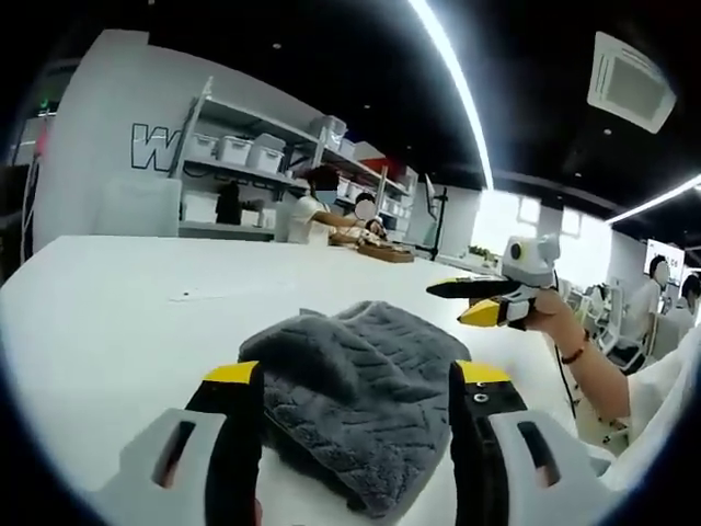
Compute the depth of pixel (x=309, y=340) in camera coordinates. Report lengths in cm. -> 16.1 centimetres.
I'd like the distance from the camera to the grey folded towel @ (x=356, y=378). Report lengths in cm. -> 16.1 centimetres.
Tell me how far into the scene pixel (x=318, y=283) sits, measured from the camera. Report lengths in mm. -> 588 millimetres.
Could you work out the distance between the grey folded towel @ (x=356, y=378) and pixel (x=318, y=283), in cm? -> 43.9 centimetres.
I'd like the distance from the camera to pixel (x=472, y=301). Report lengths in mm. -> 333 millimetres.
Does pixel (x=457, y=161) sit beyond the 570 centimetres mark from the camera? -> Nope.
